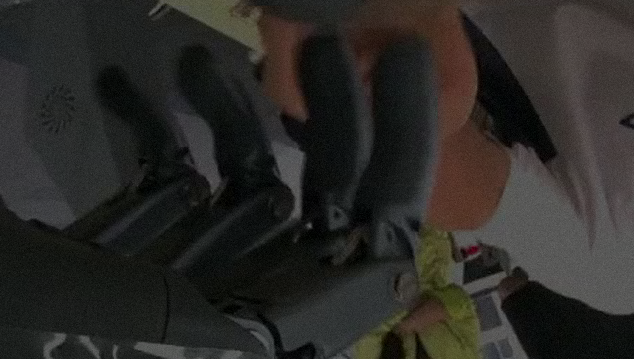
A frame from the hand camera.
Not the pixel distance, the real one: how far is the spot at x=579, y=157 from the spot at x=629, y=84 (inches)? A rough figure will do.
4 inches
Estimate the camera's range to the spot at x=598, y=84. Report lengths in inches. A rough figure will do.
24 inches
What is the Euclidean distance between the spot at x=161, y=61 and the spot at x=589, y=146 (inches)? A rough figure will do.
37 inches
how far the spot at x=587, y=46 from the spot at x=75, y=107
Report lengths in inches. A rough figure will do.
38 inches
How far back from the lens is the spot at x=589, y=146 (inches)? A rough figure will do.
24 inches
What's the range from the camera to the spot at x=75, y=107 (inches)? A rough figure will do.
48 inches
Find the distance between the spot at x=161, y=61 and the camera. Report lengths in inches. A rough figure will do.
51 inches
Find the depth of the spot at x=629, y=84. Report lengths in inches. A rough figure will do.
24 inches
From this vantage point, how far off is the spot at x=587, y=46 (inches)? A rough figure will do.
25 inches
